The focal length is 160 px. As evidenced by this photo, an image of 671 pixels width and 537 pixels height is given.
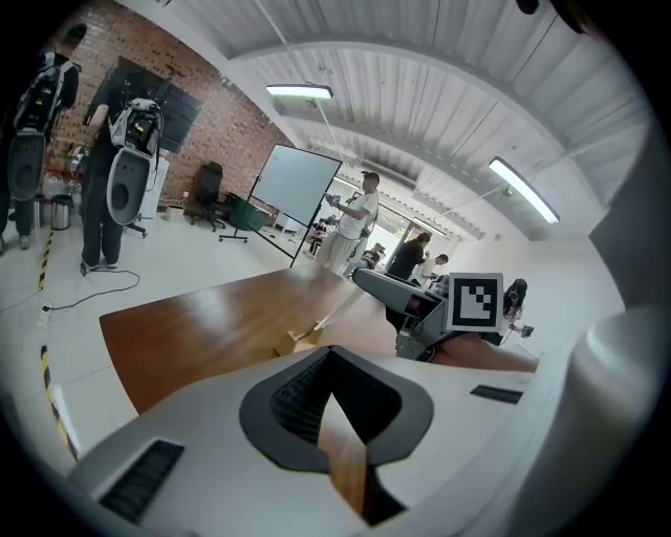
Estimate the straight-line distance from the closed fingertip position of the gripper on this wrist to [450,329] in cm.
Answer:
12.1

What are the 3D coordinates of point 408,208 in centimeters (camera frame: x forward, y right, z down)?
(483.7, 253.0, -187.2)

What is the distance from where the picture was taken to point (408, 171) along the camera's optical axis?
10.656 feet

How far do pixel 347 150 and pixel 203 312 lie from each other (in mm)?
4724

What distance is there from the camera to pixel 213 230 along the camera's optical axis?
229.2 cm

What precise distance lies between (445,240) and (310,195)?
518.6 centimetres

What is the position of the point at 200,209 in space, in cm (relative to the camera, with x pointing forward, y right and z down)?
(219.9, -227.6, -95.2)

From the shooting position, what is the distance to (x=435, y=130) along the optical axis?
1646 mm

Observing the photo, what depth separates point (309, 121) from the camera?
2654 millimetres

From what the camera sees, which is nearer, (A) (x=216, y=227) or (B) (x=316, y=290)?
(B) (x=316, y=290)

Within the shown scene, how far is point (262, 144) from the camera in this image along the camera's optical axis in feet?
9.482

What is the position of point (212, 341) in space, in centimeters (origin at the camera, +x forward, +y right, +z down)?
(23.0, -21.7, 14.0)

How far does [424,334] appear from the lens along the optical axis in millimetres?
159

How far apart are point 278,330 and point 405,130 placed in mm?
3173

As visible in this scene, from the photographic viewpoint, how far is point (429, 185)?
325.2cm

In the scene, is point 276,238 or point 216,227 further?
point 276,238

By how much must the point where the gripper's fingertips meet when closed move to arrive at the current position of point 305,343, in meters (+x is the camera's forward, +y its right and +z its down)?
(0.230, -0.070, 0.130)

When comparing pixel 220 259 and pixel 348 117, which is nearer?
pixel 220 259

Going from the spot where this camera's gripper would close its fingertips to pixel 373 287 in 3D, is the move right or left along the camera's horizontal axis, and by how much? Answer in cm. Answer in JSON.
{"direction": "right", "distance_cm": 4.2}

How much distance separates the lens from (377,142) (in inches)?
96.80

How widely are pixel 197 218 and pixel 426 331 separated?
3.319 m

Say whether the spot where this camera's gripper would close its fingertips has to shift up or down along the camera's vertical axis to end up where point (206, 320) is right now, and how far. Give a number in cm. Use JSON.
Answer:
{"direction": "down", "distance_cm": 6.0}

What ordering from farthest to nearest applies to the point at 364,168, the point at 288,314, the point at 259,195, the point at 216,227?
the point at 364,168
the point at 216,227
the point at 259,195
the point at 288,314

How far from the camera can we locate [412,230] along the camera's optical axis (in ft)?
16.217

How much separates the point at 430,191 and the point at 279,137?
4016mm

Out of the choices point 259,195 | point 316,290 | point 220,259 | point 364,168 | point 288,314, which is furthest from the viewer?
point 364,168

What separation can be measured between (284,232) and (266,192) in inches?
116.12
